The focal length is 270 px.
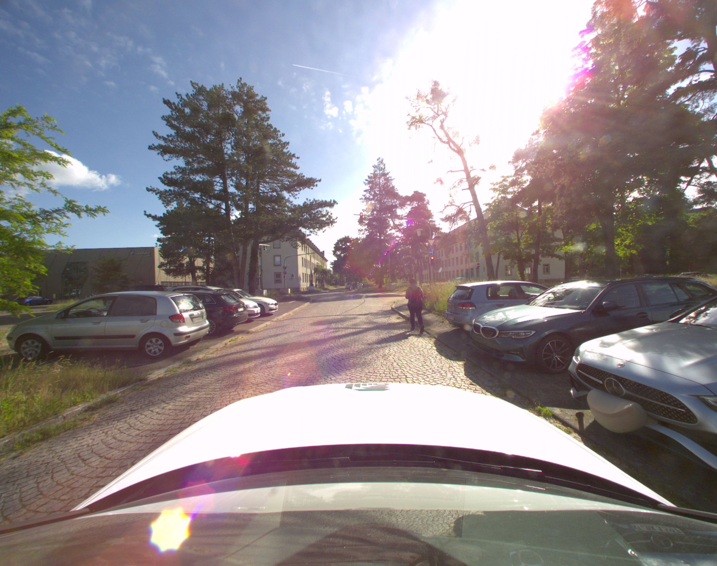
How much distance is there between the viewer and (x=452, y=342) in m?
6.73

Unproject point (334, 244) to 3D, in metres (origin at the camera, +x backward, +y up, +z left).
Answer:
(-66.75, 9.04, 7.21)

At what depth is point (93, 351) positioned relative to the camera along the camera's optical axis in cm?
602

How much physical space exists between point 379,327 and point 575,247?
67.6 ft

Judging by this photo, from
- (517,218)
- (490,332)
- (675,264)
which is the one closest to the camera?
(490,332)

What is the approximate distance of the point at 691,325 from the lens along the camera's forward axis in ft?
9.71

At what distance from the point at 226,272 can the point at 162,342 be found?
176 ft

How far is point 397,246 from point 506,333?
34.2m

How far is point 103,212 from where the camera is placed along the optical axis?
27.3 feet

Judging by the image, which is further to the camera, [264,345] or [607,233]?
[607,233]

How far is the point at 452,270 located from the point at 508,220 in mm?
45516

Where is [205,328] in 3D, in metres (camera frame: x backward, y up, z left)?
(-7.06, -1.22, 4.16)

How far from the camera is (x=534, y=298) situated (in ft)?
19.8

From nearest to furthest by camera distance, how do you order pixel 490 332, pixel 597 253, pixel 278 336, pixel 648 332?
1. pixel 648 332
2. pixel 490 332
3. pixel 278 336
4. pixel 597 253

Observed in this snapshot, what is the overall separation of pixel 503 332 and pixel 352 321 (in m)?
6.82

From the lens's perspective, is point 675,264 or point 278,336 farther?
point 675,264

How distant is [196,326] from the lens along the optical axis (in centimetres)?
675

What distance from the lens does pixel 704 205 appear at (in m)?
6.69

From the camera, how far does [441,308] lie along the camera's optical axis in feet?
37.2

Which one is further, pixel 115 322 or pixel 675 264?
pixel 675 264

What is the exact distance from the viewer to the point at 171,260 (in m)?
48.5

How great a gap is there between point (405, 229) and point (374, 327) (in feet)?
120

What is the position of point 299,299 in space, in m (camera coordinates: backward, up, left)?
(-26.68, -1.80, 6.34)
